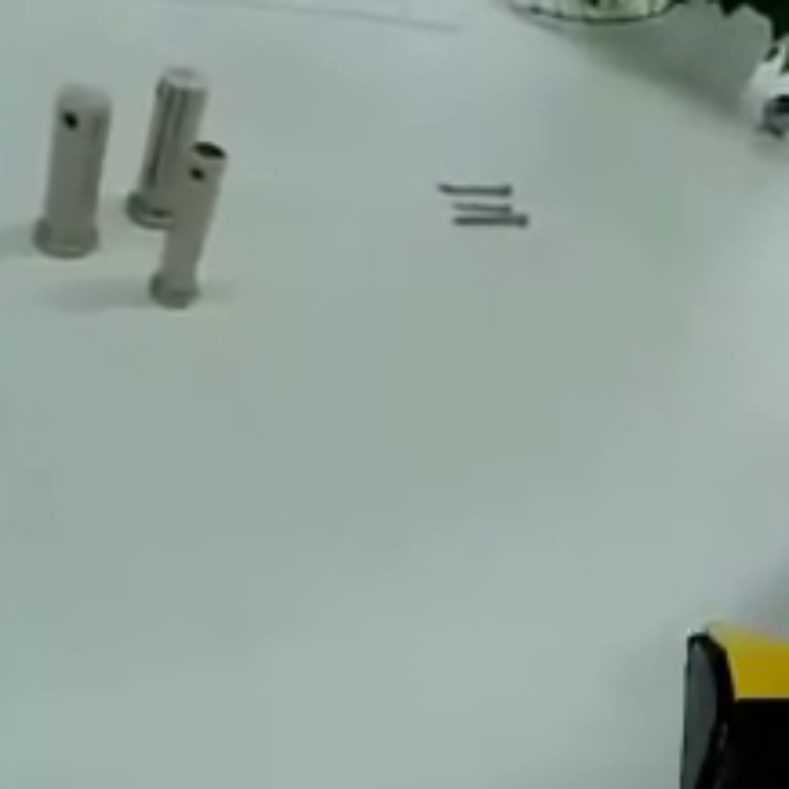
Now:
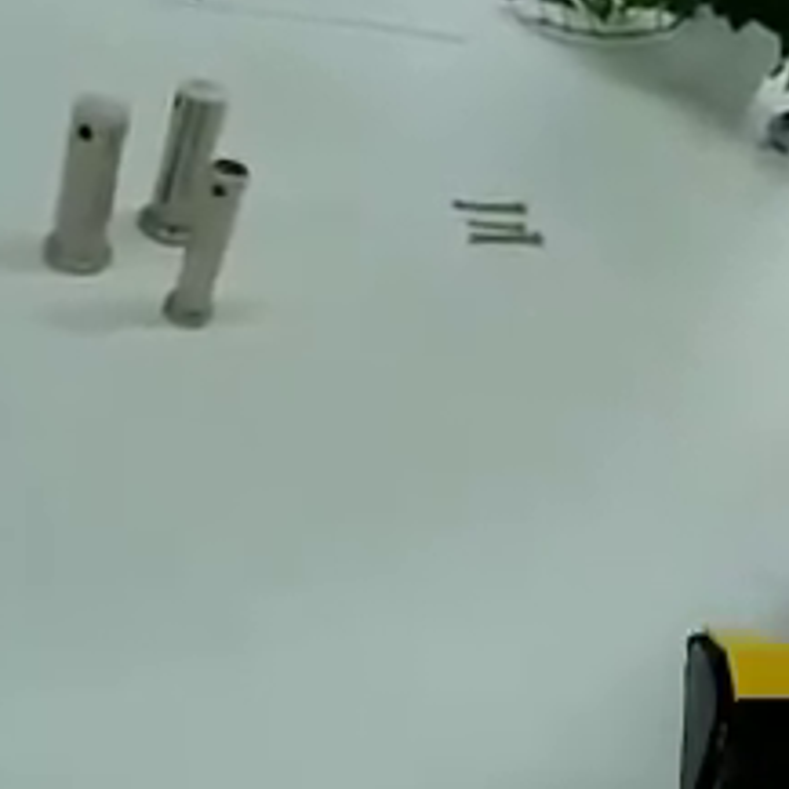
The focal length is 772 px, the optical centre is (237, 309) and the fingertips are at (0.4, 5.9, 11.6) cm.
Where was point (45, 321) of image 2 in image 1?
[34, 306]
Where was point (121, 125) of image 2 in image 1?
[105, 113]
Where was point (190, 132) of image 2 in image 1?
[172, 119]
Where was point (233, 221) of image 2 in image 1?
[213, 204]
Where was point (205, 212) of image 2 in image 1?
[186, 196]
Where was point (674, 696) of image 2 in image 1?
[671, 692]
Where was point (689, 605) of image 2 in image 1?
[678, 589]
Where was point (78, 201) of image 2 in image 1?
[65, 188]
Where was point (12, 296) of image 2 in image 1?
[3, 282]
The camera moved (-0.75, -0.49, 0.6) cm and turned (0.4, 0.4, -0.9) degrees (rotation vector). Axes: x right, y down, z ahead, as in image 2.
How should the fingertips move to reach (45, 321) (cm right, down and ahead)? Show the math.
In image 1: (34, 306)
Lens distortion: small
Corrected for the turn = (34, 306) rotated by (-0.4, -0.4, 0.9) degrees = (28, 308)
Disparity in x = 28 − 45 = -17 px
Pixels from centre = 28 − 237 = -209 px
Depth = (focal length × move right − pixels from centre × move ahead) ÷ disparity = (772 × (-0.75) − (-209) × 0.6) ÷ (-17) = (-579 − (-125.4)) ÷ (-17) = -453.6 ÷ (-17) = 26.7 cm
Right of the camera ≈ -6.8 cm
Down from the camera ≈ 0.5 cm
From the fingertips = (right, down, depth) − fingertips = (-6.8, 0.5, 26.7) − (0.4, 5.9, 11.6) = (-7.2, -5.4, 15.1) cm
Would closing now pinch that exact spot? no
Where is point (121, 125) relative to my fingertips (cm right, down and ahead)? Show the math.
In image 1: (105, 113)
Lens distortion: too large to triangulate
Depth by eye ≈ 25.0 cm
Right of the camera = (x − centre x) × depth ÷ focal length = (121 − 237) × 25.0 ÷ 772 = -3.8 cm
Down from the camera = (y − centre y) × depth ÷ focal length = (125 − 309) × 25.0 ÷ 772 = -6.0 cm
From the fingertips = (right, down, depth) − fingertips = (-3.8, -6.0, 25.0) − (0.4, 5.9, 11.6) = (-4.2, -11.9, 13.4) cm
Would closing now pinch that exact spot? no
